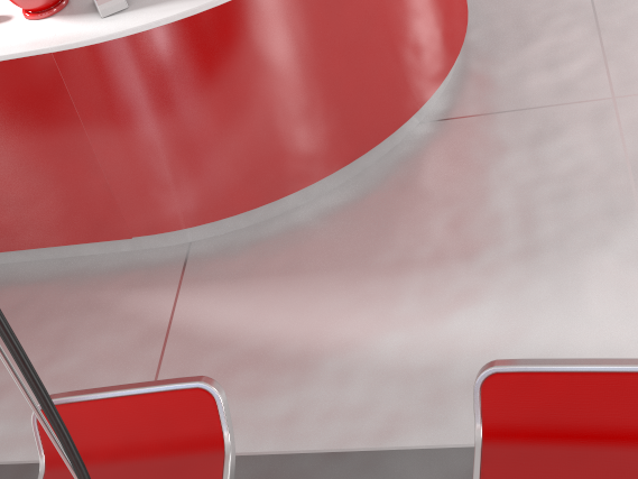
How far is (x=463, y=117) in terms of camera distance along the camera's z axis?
3.80 m

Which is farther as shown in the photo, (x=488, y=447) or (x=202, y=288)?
(x=202, y=288)

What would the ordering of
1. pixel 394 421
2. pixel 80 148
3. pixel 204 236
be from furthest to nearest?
pixel 204 236
pixel 80 148
pixel 394 421

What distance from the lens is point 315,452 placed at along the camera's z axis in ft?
9.07

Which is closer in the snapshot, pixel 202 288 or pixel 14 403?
pixel 14 403

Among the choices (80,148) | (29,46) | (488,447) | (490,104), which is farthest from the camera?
(490,104)

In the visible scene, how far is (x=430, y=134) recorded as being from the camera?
376 cm

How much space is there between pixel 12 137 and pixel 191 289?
2.57 feet

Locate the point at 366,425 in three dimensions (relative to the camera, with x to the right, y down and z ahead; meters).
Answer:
(0.13, 0.52, 2.80)

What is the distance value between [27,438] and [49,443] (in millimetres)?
1157

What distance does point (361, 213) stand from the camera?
350 centimetres

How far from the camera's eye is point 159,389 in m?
1.89

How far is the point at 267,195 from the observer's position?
347 cm

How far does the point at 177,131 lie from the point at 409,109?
0.91m

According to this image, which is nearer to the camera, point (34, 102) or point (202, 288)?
point (34, 102)

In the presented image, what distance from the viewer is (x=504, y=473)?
1.74 meters

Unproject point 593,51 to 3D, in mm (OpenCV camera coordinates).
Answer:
(1038, -713, 3941)

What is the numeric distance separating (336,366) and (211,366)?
1.32ft

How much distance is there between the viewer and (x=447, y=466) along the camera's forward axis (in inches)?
104

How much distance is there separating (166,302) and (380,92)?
104cm

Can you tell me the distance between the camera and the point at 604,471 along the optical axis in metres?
1.70

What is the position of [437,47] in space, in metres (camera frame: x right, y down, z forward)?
(0.43, -0.70, 3.73)

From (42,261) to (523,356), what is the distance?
181 centimetres
